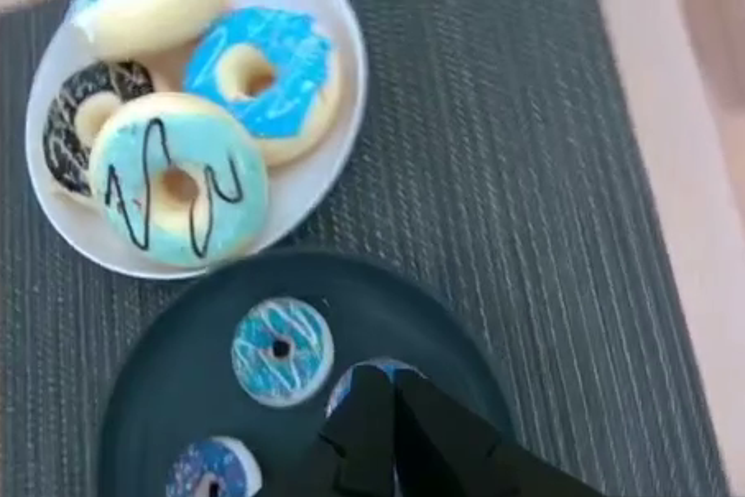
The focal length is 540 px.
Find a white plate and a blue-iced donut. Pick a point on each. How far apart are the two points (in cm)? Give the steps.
White plate: pixel (301, 180), depth ≈ 27.0 cm
Blue-iced donut: pixel (283, 341), depth ≈ 24.8 cm
Difference in the image plane ≈ 8.0 cm
Depth difference = 27.0 - 24.8 = 2.2 cm
Distance = sqrt(difference in the image plane^2 + depth difference^2) = sqrt(8.0^2 + 2.2^2) = 8.3 cm
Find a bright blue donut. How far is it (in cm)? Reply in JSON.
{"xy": [273, 30], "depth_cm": 26.4}
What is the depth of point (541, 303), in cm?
24.6
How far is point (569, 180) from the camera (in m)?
0.25
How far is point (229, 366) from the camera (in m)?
0.27
